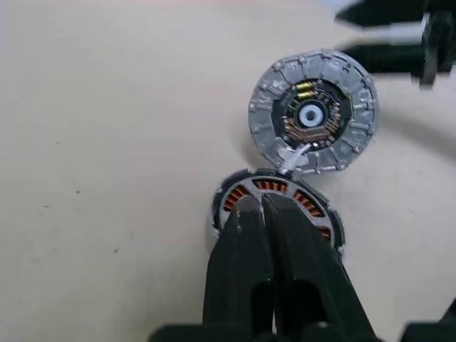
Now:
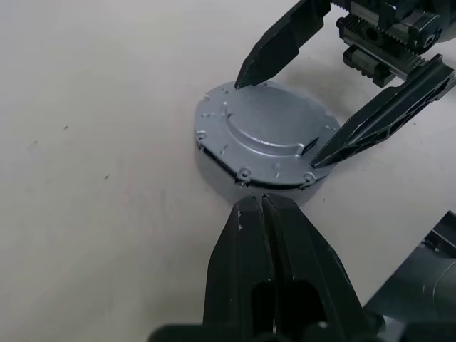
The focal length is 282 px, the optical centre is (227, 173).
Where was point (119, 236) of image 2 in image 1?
[123, 318]
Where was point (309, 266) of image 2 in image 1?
on the gripper
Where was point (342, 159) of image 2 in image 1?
moved
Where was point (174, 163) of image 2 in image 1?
[181, 240]
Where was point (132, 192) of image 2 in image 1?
[139, 269]
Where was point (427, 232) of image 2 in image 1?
hidden
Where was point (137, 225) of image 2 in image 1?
[142, 306]
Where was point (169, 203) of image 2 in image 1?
[175, 283]
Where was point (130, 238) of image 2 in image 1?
[134, 321]
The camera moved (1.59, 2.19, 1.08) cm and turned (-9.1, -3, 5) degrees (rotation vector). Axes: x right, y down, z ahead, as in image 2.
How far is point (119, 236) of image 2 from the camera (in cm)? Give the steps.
Match in image 1: (123, 318)
Lens distortion: small
With the camera's turn undone = (123, 318) rotated by (9.1, 3, -5) degrees = (156, 270)
Parallax in x = 156 − 119 = 37 px
Pixels from centre = 156 − 227 = -71 px
Depth = (focal length × move right − pixels from centre × move ahead) / parallax = (282 × 1.59 − (-71) × 1.08) / 37 = (448.38 − (-76.68)) / 37 = 525.06 / 37 = 14.2 cm
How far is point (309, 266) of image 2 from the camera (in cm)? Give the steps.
Match in image 1: it moves with the camera, so can't triangulate
Estimated depth ≈ 6.2 cm
